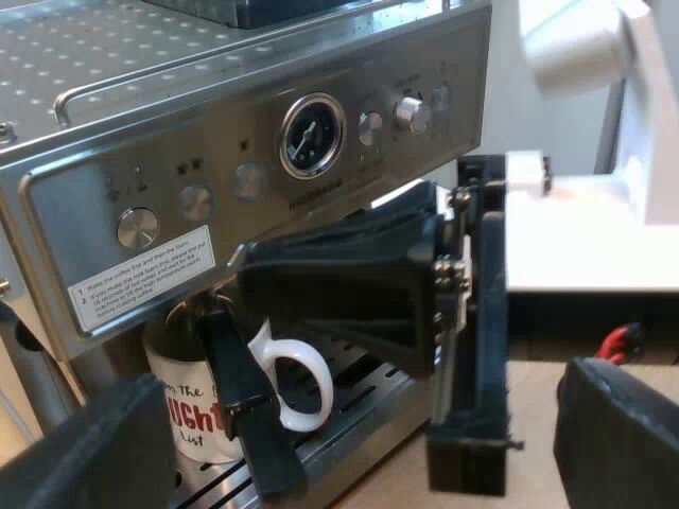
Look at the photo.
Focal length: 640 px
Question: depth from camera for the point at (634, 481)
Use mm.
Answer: 94

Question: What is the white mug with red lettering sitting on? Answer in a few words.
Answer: The slotted metal drip tray

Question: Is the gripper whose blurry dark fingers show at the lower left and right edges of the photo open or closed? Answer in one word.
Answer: Open

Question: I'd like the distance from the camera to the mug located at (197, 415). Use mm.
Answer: 411

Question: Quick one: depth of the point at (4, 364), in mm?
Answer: 414

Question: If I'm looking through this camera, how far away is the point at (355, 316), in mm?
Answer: 221

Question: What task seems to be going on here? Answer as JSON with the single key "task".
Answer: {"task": "making coffee with an espresso machine"}

